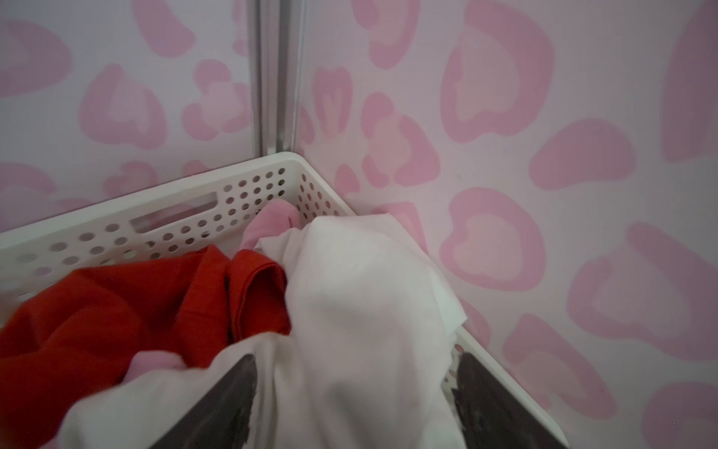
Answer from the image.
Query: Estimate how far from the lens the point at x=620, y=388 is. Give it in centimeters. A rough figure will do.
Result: 15 cm
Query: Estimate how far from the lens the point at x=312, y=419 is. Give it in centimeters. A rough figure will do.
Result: 10 cm
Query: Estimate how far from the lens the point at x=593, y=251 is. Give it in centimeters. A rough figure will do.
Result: 14 cm
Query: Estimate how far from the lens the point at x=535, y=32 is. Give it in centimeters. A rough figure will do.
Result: 12 cm
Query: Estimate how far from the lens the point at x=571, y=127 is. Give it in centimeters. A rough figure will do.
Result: 12 cm
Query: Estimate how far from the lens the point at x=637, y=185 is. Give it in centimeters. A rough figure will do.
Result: 12 cm
